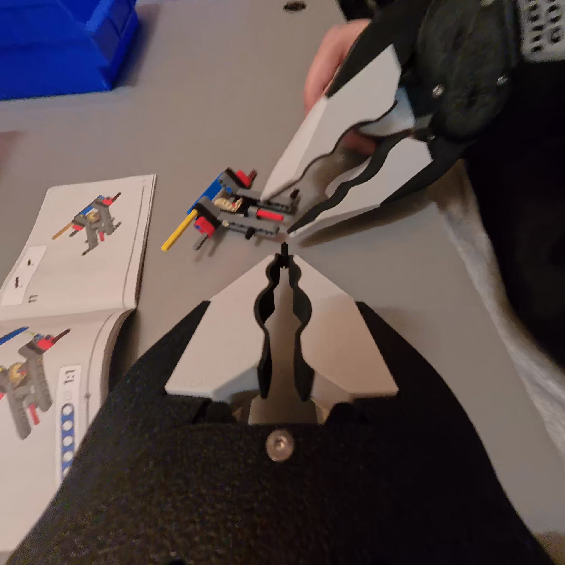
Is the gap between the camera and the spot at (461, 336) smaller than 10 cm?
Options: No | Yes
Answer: No
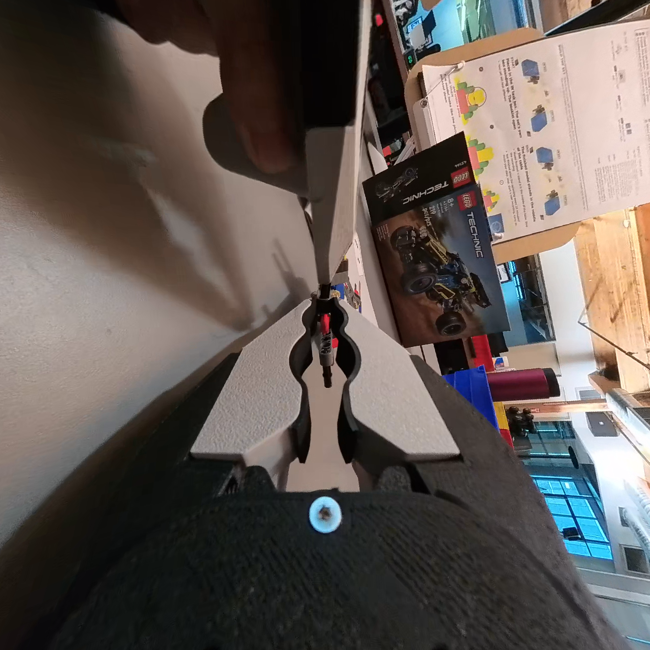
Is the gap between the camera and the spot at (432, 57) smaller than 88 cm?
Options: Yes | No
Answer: Yes
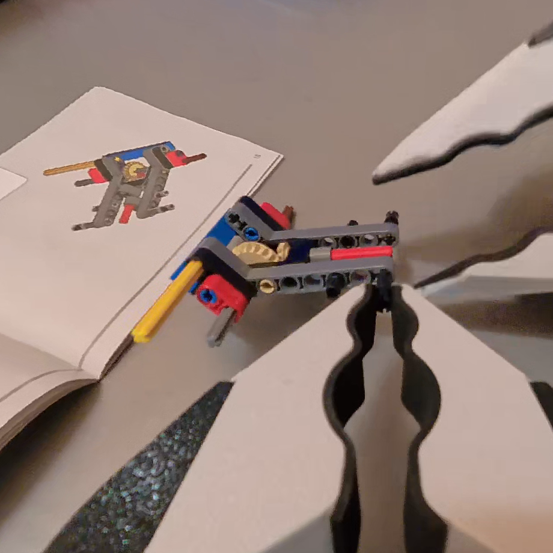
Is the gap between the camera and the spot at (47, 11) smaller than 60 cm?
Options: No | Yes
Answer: Yes
